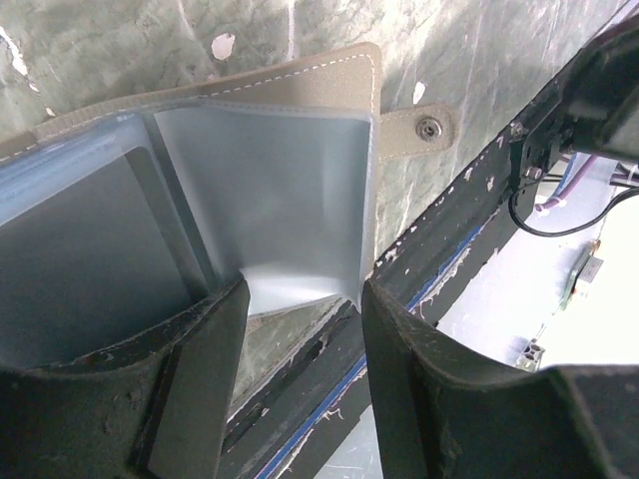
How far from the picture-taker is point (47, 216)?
9.2 cm

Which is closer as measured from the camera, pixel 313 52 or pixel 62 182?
pixel 62 182

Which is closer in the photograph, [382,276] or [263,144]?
[263,144]

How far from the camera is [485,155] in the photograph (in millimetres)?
265

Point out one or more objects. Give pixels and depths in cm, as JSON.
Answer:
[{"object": "card holder", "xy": [334, 74], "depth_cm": 11.9}, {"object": "dark credit card", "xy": [90, 259], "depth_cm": 10.2}]

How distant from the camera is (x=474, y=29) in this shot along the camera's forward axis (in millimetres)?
201

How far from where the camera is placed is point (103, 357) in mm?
75

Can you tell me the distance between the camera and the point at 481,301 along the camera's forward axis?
0.373 metres

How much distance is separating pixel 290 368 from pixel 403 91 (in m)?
0.147

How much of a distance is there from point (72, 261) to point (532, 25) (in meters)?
0.281

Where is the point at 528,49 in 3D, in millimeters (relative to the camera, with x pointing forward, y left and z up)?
(251, -137, 125)

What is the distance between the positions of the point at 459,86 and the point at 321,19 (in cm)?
10.8

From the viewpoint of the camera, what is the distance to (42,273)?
94 mm

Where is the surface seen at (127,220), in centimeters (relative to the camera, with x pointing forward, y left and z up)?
(10.6, 5.2, 0.6)

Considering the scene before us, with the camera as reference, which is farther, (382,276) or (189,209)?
(382,276)

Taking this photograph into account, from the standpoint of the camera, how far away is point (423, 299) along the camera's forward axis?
0.894 feet

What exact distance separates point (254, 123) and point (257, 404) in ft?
0.456

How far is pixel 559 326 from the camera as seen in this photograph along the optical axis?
31.57 inches
